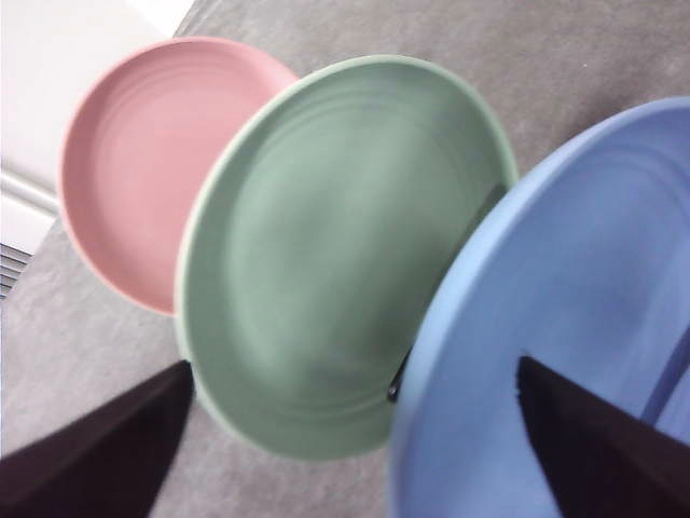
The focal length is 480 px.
Input: Does the blue plate at <573, 290> lie on the left-hand or right-hand side of the gripper? Use a full sentence.
Output: Aligning the TCP with the blue plate at <573, 290> requires a shift to the right.
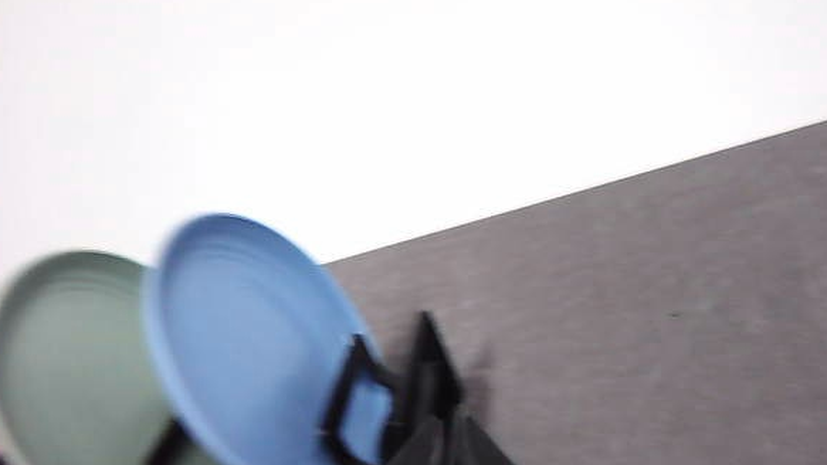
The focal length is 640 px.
Input: Does the green plate at <73, 387> lie on the left-hand or right-hand side of the gripper? Use a full sentence.
Output: Aligning the TCP with the green plate at <73, 387> requires a shift to the left.
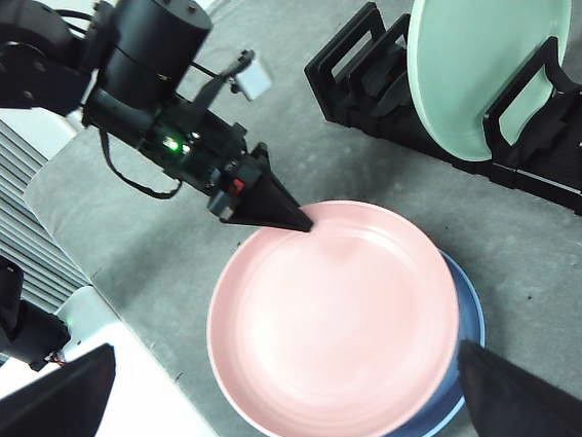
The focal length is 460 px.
Input: Does the blue plate at <468, 307> lie on the left-hand or right-hand side of the gripper? Use a full sentence.
Output: Aligning the TCP with the blue plate at <468, 307> requires a shift to the right.
